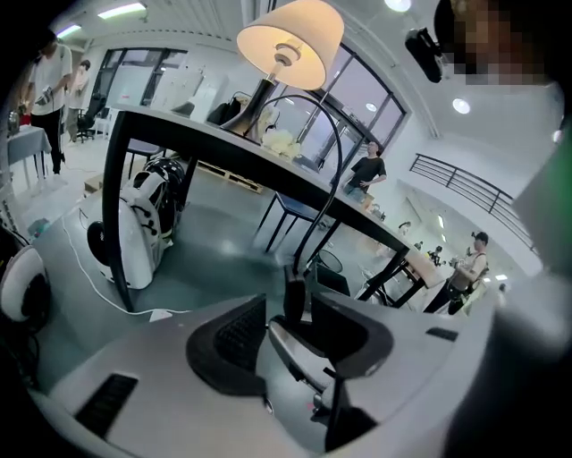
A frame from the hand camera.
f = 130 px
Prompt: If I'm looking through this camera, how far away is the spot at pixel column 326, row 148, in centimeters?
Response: It's about 335.8 centimeters away.

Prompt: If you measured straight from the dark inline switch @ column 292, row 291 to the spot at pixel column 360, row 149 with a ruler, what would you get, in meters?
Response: About 4.760 meters apart.

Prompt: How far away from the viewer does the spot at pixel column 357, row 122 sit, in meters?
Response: 3.007 meters or so.

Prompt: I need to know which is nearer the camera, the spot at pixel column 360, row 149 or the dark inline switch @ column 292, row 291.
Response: The dark inline switch @ column 292, row 291 is nearer.

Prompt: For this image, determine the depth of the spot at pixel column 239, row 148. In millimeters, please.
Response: About 172 millimeters.

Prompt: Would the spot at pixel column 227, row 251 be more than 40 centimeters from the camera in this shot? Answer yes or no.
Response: yes

